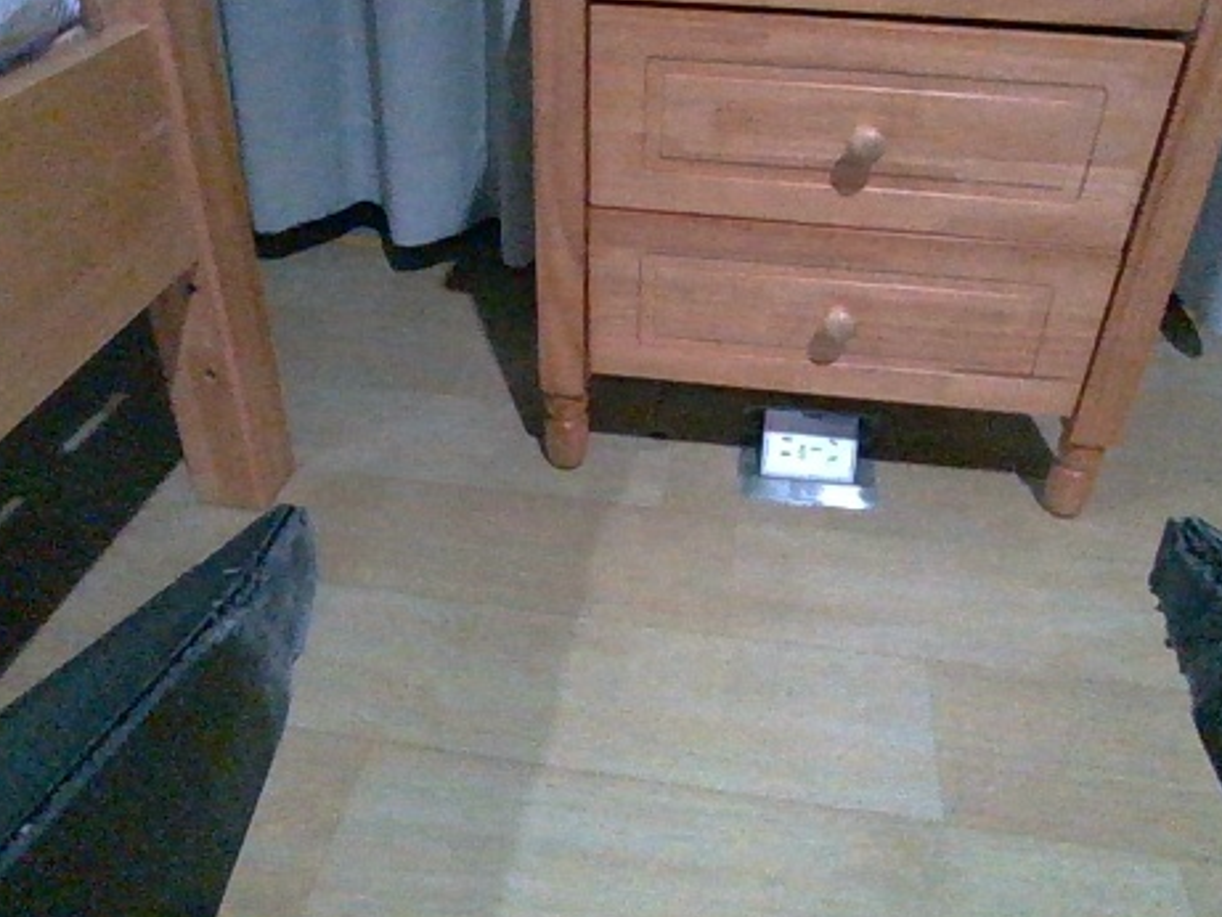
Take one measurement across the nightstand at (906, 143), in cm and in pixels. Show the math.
True size ≈ 44.8 cm
Opposite edges: (535, 107), (1211, 174)
Size in the image = √((1211 − 535)² + (174 − 107)²) = 679 px
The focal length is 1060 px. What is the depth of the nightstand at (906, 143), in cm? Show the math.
Distance = focal length × true size / size in the image = 1060 × 44.8 / 679 = 69.9 cm
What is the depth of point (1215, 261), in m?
1.04
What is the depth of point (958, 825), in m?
0.64
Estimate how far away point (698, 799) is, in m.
0.65
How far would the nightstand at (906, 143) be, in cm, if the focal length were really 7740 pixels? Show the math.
Distance = focal length × true size / size in the image = 7740 × 44.8 / 679 = 510.7 cm
